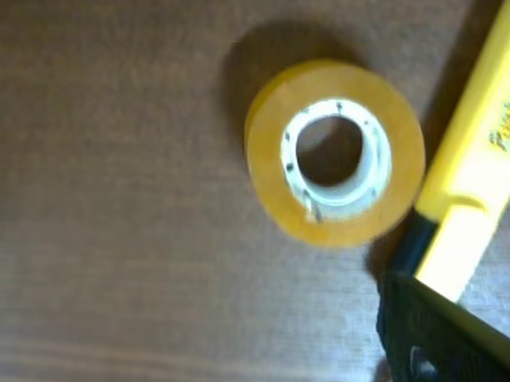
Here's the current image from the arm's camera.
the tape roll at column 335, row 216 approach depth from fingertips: 0.055 m
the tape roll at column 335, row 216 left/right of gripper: right
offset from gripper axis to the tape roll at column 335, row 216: right by 0.046 m, down by 0.020 m
